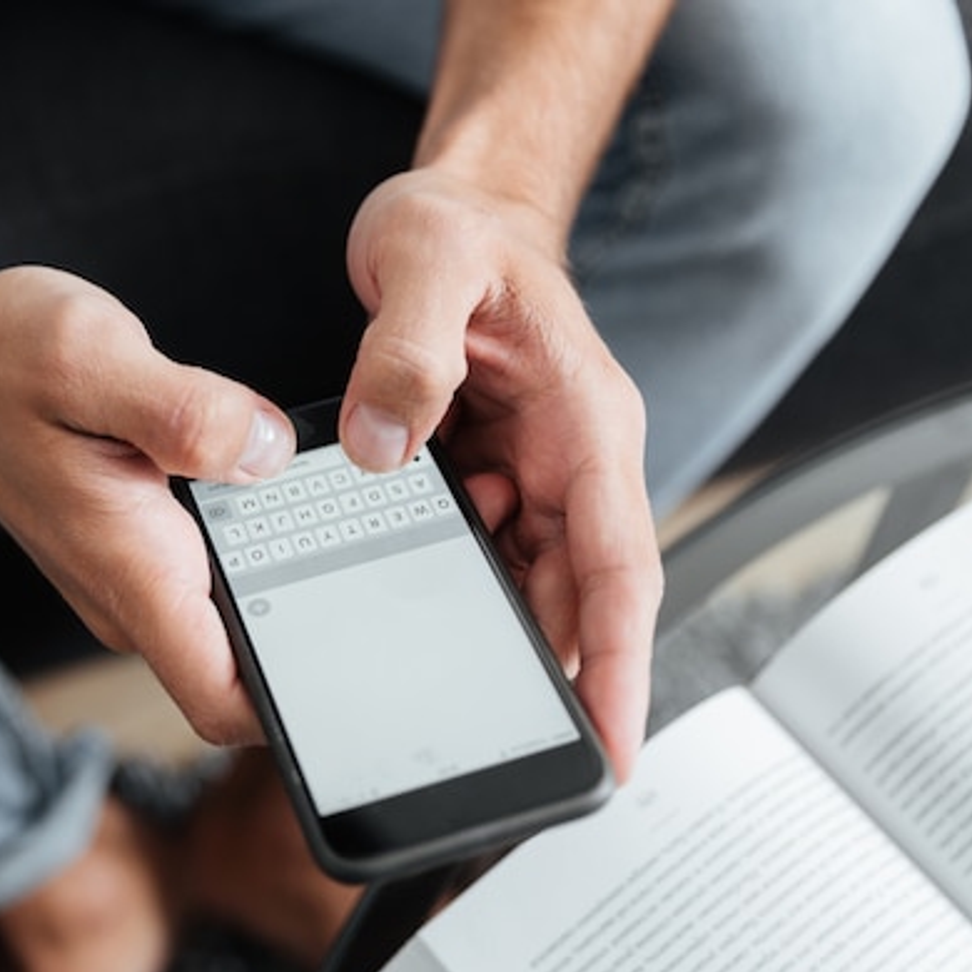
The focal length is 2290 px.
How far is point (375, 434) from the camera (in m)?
0.60
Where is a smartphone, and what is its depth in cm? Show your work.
Pixel: (392, 659)
Opposite edges: (292, 414), (502, 843)
Size in pixels = √((502 - 292)² + (843 - 414)²) = 478 px
Actual size ≈ 12.3 cm
Distance = focal length · actual size / size in pixels = 2290 · 12.3 / 478 = 58.9 cm
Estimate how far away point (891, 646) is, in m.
0.65
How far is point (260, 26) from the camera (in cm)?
81.3
